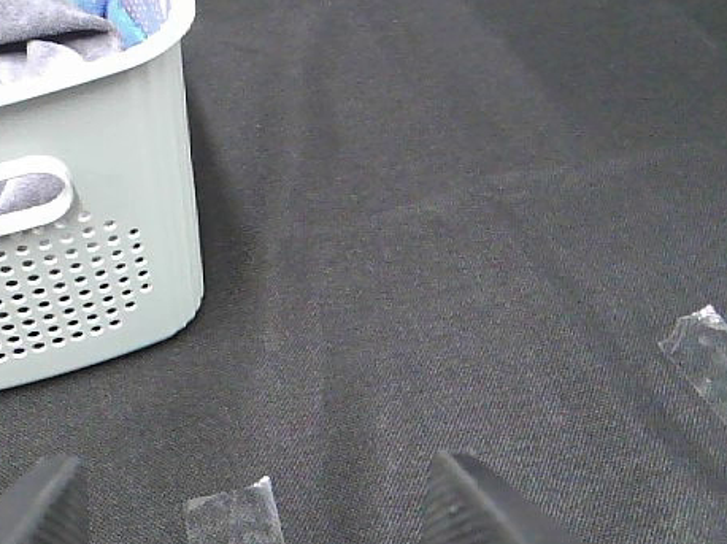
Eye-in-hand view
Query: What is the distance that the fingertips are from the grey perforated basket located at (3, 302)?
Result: 282 millimeters
